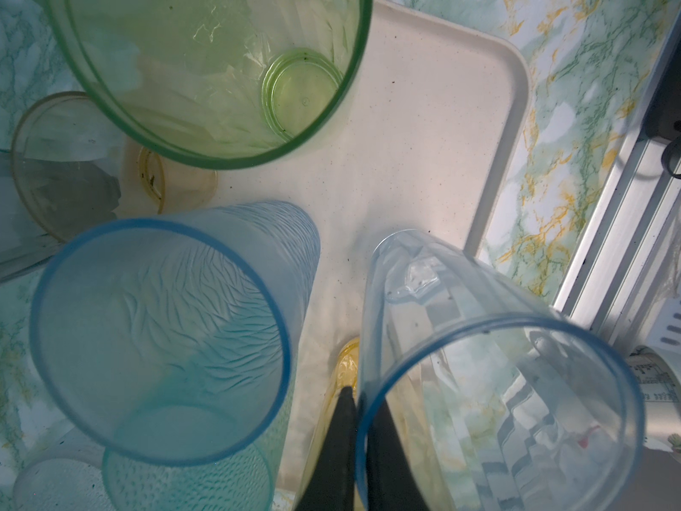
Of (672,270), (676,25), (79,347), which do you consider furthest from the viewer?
(672,270)

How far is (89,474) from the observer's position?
194mm

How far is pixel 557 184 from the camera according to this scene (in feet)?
0.679

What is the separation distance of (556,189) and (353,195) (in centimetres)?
15.7

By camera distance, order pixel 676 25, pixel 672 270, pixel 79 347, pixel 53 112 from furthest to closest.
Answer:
pixel 672 270 > pixel 676 25 > pixel 53 112 > pixel 79 347

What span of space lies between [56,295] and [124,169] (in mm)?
153

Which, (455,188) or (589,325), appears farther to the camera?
(589,325)

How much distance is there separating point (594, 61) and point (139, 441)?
324mm

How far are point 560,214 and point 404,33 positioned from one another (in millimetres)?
174

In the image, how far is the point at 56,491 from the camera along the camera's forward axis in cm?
19.8

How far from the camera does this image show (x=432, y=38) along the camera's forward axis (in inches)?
7.25

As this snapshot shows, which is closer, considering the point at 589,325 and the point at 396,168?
the point at 396,168

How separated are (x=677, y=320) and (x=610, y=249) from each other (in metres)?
0.088

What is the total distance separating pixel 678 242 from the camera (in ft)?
0.682

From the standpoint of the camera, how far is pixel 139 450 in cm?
10.9

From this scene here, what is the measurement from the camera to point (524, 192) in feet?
0.689

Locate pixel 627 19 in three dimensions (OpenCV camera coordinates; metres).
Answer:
(0.200, -0.154, 0.175)

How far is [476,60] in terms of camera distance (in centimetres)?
18.6

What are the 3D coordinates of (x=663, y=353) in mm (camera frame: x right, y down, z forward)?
(235, 67, 195)

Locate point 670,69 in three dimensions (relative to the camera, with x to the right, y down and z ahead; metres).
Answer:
(0.235, -0.124, 0.179)

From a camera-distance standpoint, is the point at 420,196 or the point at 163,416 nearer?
the point at 163,416

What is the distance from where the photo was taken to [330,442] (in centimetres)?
7.1

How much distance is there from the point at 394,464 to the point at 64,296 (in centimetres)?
11.0
